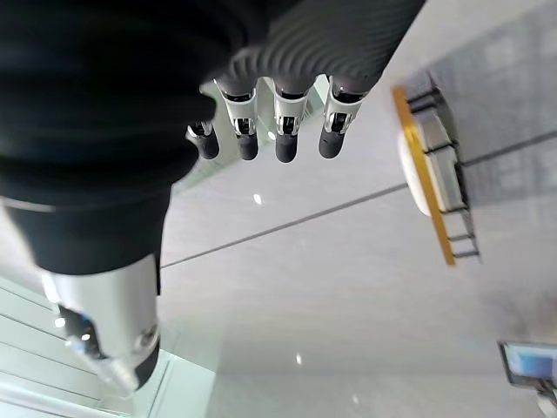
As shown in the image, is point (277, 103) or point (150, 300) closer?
point (150, 300)

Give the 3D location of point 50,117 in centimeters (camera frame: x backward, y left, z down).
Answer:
(-4.4, 3.5, -1.7)

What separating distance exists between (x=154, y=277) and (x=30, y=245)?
0.040 metres

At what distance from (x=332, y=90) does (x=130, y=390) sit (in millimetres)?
163

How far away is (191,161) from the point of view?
72 millimetres

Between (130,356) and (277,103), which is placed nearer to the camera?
(130,356)

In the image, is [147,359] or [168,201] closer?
[168,201]

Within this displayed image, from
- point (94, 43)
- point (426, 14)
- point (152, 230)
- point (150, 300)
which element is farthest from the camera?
point (426, 14)

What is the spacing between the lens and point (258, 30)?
0.065 m

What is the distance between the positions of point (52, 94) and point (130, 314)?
0.067 meters

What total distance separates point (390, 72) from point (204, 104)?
1.425ft

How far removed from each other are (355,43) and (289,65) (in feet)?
0.066

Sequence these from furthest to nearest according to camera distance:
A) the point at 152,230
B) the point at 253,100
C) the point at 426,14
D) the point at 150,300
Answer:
the point at 426,14, the point at 253,100, the point at 150,300, the point at 152,230

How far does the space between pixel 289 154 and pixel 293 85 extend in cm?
8.4

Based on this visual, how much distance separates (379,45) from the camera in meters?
0.084

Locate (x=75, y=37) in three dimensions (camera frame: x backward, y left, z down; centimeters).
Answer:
(-4.1, 2.9, -2.8)

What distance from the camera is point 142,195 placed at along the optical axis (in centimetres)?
5.9

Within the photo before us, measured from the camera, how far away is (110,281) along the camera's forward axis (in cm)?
7.6

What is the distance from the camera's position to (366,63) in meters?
0.093

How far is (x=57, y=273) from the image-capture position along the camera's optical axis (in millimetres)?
61

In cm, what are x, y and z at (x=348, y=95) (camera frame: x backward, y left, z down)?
(-12.8, -3.9, -5.9)

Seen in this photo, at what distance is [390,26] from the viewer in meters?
0.076

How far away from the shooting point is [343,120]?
156mm
